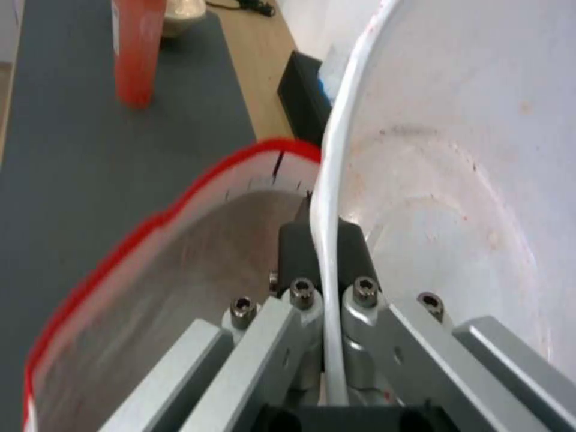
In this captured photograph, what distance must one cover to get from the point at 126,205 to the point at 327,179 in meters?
0.41

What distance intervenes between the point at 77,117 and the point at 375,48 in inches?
20.33

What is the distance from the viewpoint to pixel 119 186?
1.446 feet

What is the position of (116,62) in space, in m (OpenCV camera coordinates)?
(-0.281, -0.188, 0.470)

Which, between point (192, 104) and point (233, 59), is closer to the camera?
point (192, 104)

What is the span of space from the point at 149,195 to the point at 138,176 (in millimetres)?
34

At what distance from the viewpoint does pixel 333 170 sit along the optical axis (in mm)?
114

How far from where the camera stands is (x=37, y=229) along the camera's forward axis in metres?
0.36

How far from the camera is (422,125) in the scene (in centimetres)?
17.4

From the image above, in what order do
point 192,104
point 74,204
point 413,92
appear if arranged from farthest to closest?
point 192,104
point 74,204
point 413,92

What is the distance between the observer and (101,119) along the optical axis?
48.5 centimetres

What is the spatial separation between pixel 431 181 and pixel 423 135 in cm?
2.2

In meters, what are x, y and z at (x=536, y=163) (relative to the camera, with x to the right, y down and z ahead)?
(0.147, -0.023, 0.171)

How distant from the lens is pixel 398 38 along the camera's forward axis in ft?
0.47

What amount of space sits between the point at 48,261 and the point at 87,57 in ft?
1.09

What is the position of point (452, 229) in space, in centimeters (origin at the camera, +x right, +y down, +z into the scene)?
(10.4, 0.7, 18.3)

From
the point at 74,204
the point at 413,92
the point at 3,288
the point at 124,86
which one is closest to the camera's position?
the point at 413,92

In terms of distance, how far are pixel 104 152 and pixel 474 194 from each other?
1.640 feet

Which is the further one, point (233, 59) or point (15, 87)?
point (233, 59)

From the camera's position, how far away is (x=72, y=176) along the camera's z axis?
41.6 cm

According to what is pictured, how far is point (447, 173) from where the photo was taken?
18.2 cm

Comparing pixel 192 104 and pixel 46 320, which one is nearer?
pixel 46 320

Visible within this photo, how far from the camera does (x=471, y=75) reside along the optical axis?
163mm
